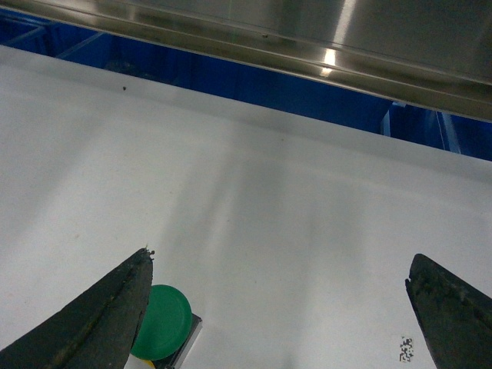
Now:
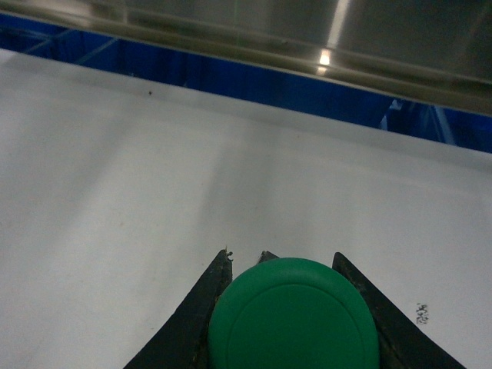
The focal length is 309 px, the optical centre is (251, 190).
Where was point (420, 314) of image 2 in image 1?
[404, 350]
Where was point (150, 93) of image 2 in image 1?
[124, 88]
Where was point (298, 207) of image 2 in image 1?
[276, 221]
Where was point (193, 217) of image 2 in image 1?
[157, 229]
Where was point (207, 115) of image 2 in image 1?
[184, 114]
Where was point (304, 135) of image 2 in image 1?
[289, 139]
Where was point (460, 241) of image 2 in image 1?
[456, 265]
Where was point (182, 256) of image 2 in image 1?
hidden
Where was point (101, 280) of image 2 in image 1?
[47, 301]
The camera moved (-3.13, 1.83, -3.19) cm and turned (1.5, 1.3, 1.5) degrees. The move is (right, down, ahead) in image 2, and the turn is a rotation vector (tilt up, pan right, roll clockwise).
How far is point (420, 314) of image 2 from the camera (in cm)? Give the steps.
Same point in image 1: (404, 350)
Lens distortion: small
With the camera's turn undone = (404, 350) rotated by (-1.5, -1.3, -1.5) degrees = (402, 355)
Shift in y = 355 - 314 = 41 px
Pixels from centre = 355 - 190 = 165 px
Depth = (focal length × move down - pixels from centre × move ahead) / shift = (309 × 1.83 - 165 × (-3.19)) / 41 = (565.47 - (-526.35)) / 41 = 1091.82 / 41 = 26.6 cm
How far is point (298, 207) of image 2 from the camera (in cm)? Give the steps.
Same point in image 1: (276, 221)
Lens distortion: small
With the camera's turn undone = (276, 221) rotated by (-1.5, -1.3, -1.5) degrees = (270, 229)
Shift in x = 270 - 298 = -28 px
Pixels from centre = 270 - 251 = 19 px
Depth = (focal length × move right - pixels from centre × move ahead) / shift = (309 × (-3.13) - 19 × (-3.19)) / (-28) = (-967.17 - (-60.61)) / (-28) = -906.56 / (-28) = 32.4 cm
